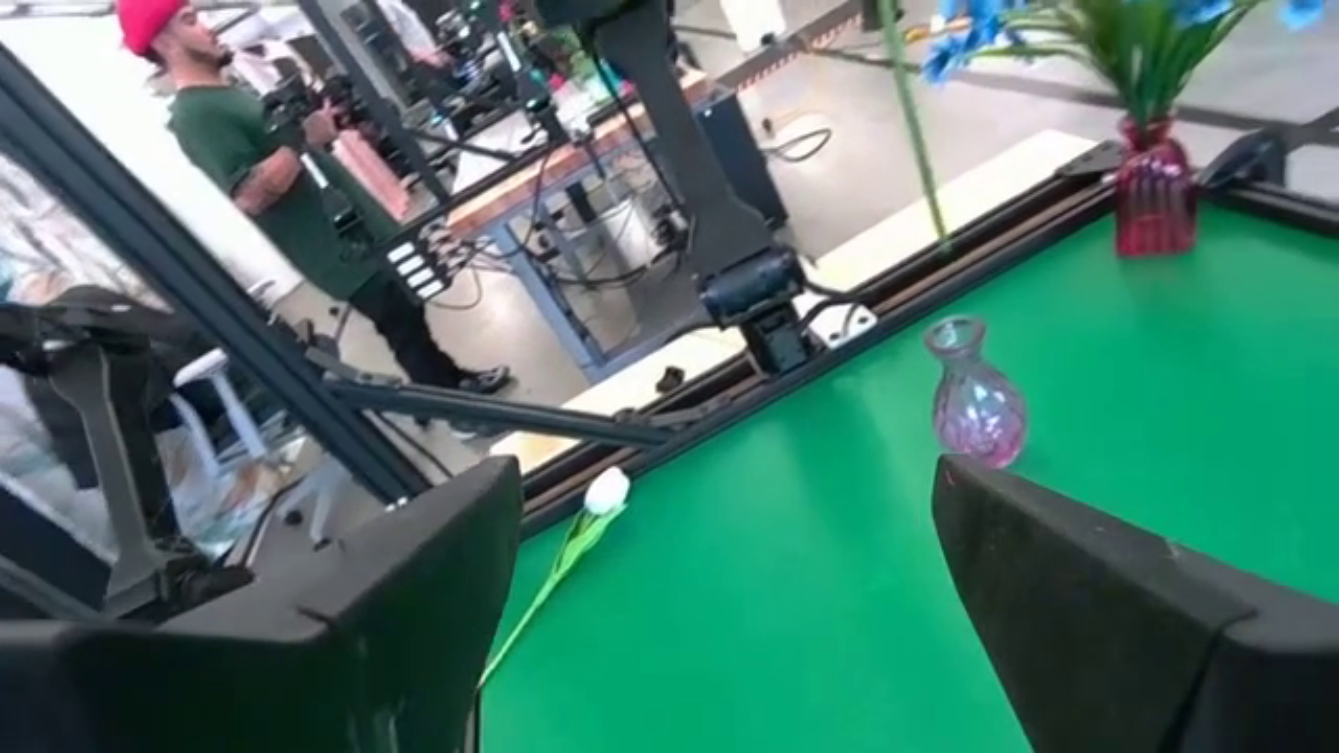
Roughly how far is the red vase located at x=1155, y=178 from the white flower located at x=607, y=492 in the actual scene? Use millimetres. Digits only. 507
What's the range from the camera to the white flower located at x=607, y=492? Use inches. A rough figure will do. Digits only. 24
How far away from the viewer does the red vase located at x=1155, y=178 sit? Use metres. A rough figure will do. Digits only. 0.52
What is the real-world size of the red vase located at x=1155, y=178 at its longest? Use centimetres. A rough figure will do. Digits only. 10
